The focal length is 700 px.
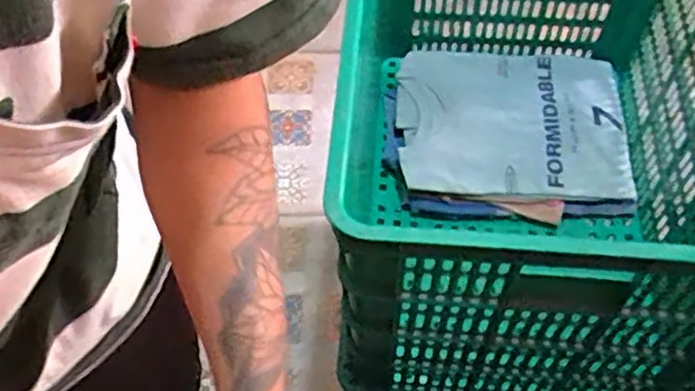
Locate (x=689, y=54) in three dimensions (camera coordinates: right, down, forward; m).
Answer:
(0.415, -0.170, 0.872)

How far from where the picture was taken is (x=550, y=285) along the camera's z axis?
1.965ft

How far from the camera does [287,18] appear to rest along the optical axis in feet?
1.241

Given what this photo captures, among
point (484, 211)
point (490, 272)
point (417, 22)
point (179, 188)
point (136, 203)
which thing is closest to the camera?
point (179, 188)

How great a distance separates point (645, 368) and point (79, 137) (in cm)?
66.4

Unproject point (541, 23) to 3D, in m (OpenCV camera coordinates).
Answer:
(0.293, -0.258, 1.087)

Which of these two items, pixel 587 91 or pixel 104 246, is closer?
pixel 104 246

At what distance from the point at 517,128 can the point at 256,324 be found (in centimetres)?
75.3

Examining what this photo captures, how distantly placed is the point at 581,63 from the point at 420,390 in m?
0.577

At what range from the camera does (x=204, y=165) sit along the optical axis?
1.282 feet

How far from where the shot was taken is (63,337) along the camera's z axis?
19.65 inches

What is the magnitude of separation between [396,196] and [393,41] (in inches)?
11.45

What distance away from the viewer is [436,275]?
616 millimetres

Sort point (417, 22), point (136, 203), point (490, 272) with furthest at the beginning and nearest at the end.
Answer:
point (417, 22) > point (490, 272) > point (136, 203)

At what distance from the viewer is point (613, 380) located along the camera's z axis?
2.517ft

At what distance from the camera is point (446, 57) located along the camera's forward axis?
1.142m

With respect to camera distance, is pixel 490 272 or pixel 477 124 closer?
pixel 490 272

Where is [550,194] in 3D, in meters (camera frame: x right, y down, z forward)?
(0.287, 0.000, 1.000)

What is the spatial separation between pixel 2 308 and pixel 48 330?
0.127 m

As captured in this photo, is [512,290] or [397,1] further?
[397,1]

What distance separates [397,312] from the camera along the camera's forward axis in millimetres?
690

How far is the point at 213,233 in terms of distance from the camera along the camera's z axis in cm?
39.3

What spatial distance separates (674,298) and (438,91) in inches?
22.47
